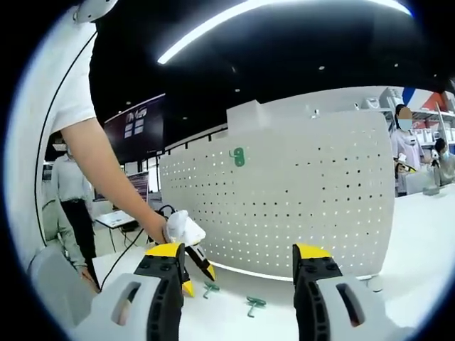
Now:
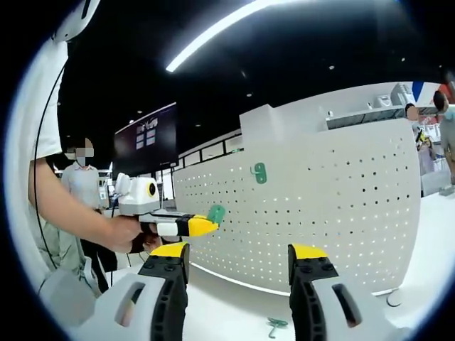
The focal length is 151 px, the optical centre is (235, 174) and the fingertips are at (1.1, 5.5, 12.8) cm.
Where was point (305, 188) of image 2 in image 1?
[289, 180]
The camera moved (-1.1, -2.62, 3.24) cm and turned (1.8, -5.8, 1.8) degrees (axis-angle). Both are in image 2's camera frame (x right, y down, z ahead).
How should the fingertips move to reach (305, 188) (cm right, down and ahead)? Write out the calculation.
In image 1: (289, 180)
Lens distortion: small
Corrected for the turn = (289, 180) rotated by (-1.8, 5.8, -1.8) degrees = (307, 183)
Shift in y = 183 - 188 = -5 px, too small to triangulate
Depth: about 26.3 cm
Right of the camera: about 13.2 cm
Down from the camera: about 2.6 cm
Offset = (right, down, depth) - fingertips = (13.2, 2.6, 26.3) - (1.1, 5.5, 12.8) = (12.1, -2.9, 13.5) cm
Between the fingers? no
